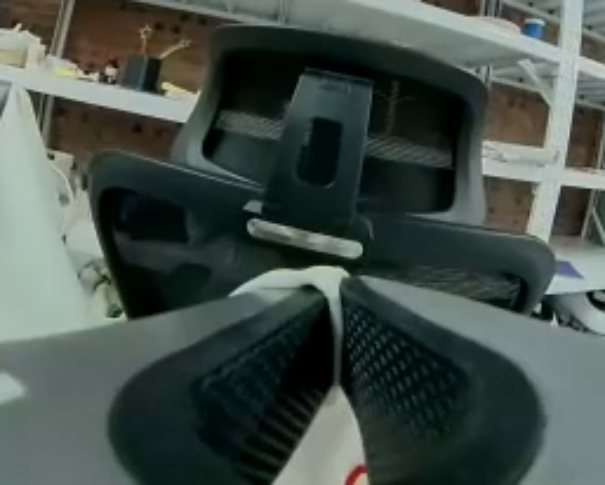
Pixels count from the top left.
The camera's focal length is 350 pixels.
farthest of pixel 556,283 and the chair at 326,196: pixel 556,283
